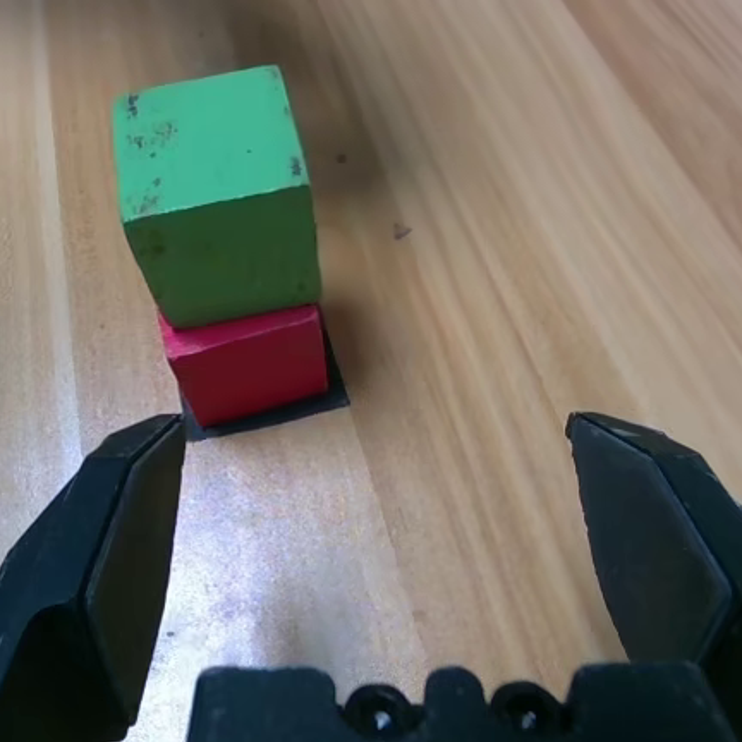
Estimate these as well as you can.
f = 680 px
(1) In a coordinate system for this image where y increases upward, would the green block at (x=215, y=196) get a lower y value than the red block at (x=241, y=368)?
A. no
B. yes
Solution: A.
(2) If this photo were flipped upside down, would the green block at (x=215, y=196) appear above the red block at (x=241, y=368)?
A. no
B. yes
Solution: A.
